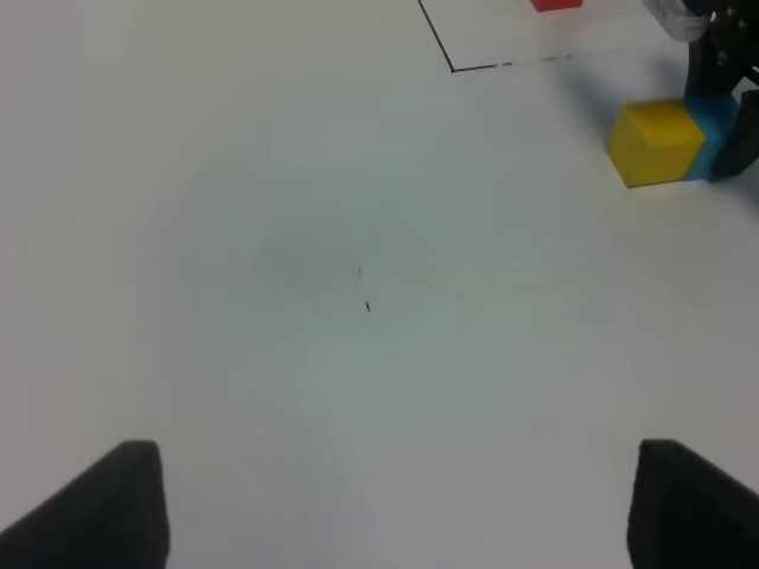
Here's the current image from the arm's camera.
Operator: Question for the scene: gripper goes 200 mm ahead in its facing direction — is the yellow block still beyond it? Reply YES or NO.
Robot: YES
Operator: Where does the yellow block sit laterally compared with the fingertips? In mm, please.
Robot: 163 right
Operator: Do you need to move left to be aligned with the plain matte cyan-blue cube? Reply YES or NO.
Robot: NO
Operator: How far ahead of the fingertips is the plain matte cyan-blue cube, measured along the gripper's pointing direction? In mm, please. Number only.
Robot: 361
